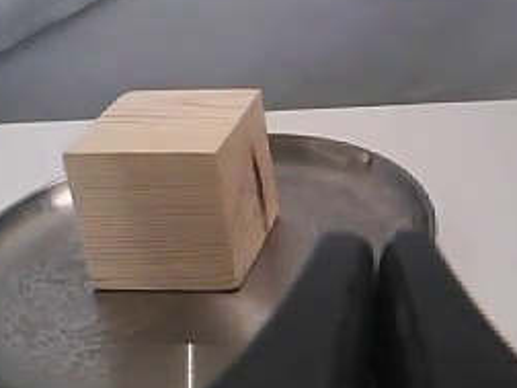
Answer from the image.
true width of the cube at x=169, y=191: 11.2 centimeters.
measured distance the plate at x=25, y=315 to the cube at x=169, y=191: 9.8 centimeters.
